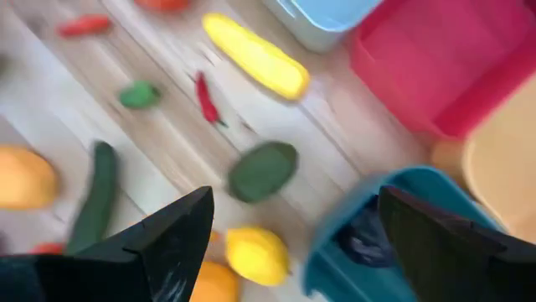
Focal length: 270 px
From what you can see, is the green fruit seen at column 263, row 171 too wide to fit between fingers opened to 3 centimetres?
Yes
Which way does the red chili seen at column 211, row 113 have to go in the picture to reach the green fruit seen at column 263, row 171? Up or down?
Down
